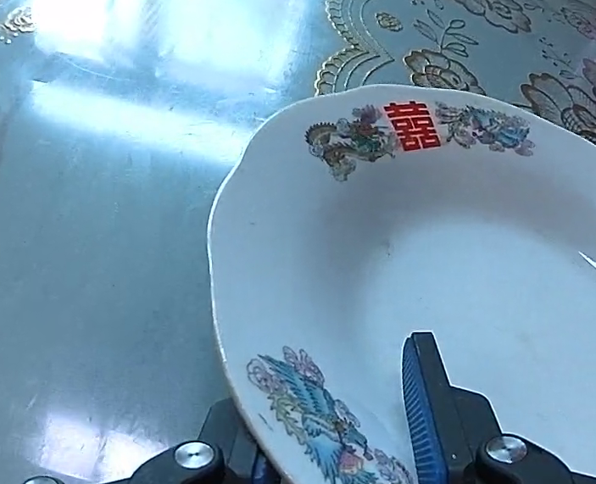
the white plate near x=485, y=292 minus pixel x=400, y=465 depth	6.4 cm
the table near x=10, y=234 minus pixel x=229, y=323 depth	7.0 cm
pixel x=566, y=205 minus pixel x=286, y=167 depth	3.4 cm
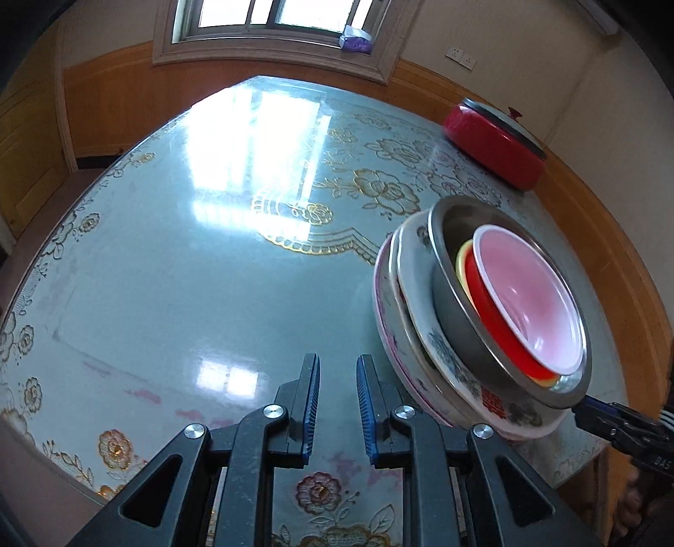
the red lidded electric pot near x=493, y=143 minus the steel bowl near x=459, y=332 depth	34.8 cm
pixel x=541, y=197 minus pixel x=331, y=374 depth	103.9 cm
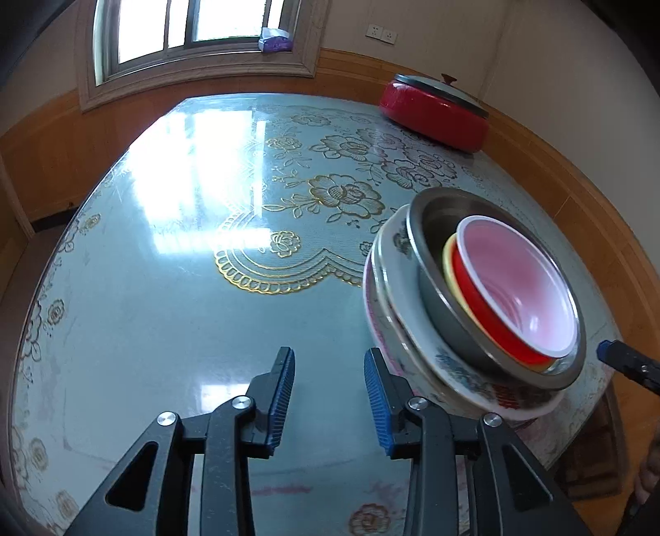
the red lidded pot near x=435, y=114 minus the round table near x=173, y=289 depth	30.3 cm
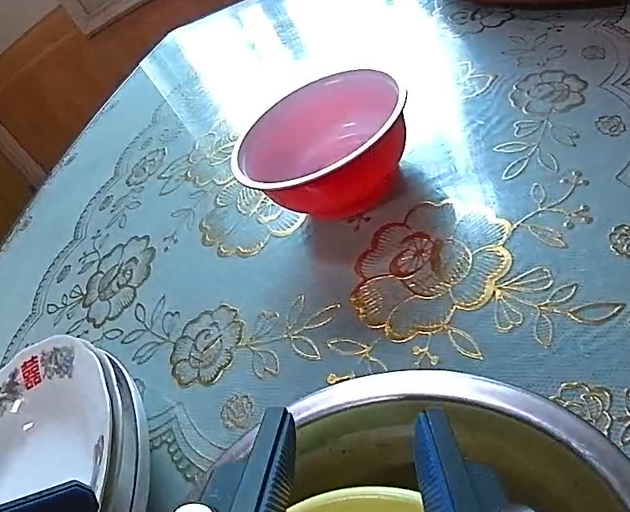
pixel x=570, y=361 minus the steel bowl near x=567, y=434 depth	6.8 cm
